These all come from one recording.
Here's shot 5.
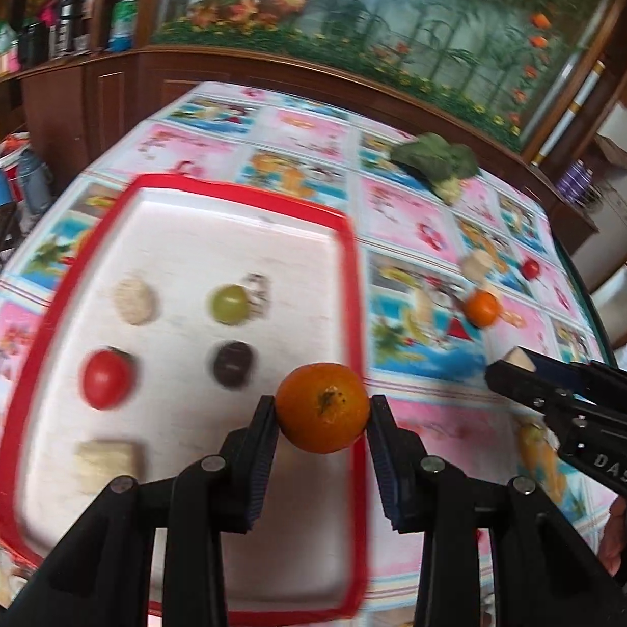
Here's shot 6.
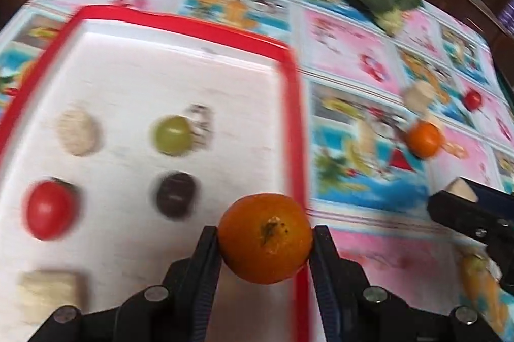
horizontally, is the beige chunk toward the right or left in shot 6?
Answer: Left.
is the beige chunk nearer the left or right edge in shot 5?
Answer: Left.
